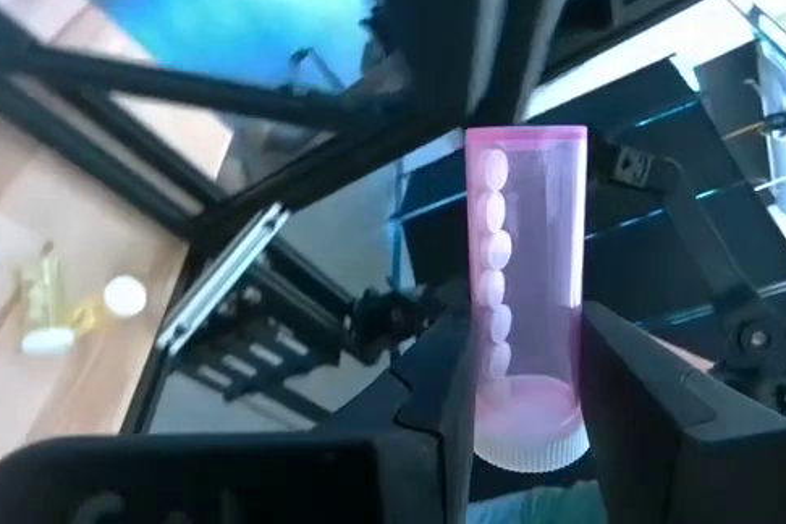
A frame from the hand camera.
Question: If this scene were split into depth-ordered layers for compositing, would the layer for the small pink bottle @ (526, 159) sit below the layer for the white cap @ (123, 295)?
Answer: no

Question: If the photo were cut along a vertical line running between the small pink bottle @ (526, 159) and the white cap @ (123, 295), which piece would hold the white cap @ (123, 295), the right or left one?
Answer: left

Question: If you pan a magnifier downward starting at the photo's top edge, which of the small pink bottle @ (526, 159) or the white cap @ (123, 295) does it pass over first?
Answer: the small pink bottle

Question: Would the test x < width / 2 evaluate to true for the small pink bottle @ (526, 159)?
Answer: no

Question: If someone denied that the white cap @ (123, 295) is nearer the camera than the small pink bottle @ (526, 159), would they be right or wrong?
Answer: right

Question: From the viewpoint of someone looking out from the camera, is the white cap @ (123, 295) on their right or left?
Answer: left

